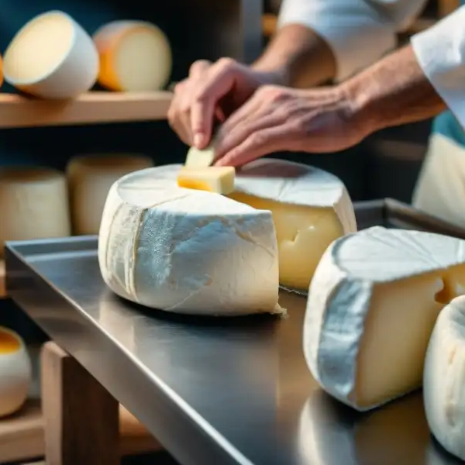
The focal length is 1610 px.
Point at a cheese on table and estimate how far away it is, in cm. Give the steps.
Pixel: (387, 308)
Edges: (314, 376), (462, 239)
Size in the image = sqrt((462 - 314)^2 + (376 - 239)^2) = 202 px
True size ≈ 16.5 cm
Depth = focal length * true size / size in the image = 1610 * 16.5 / 202 = 131.5 cm
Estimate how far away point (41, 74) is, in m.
2.105
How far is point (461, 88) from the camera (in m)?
1.689
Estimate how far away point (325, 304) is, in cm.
131.7
